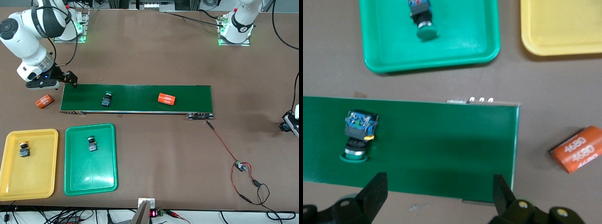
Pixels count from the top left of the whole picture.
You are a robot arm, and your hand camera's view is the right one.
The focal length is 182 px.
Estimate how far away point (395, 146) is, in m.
0.290
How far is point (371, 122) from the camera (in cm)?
28.1
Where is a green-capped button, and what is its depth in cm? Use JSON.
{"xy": [358, 135], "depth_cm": 27.7}
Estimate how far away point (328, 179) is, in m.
0.305
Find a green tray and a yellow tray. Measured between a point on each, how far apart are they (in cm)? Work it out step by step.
Green tray: pixel (457, 51), depth ~ 34.1 cm
Yellow tray: pixel (564, 42), depth ~ 31.7 cm
Difference in the image plane ~ 18.9 cm
Depth difference = 34.1 - 31.7 = 2.4 cm
Total distance = sqrt(difference in the image plane**2 + depth difference**2) = sqrt(18.9**2 + 2.4**2) = 19.1 cm
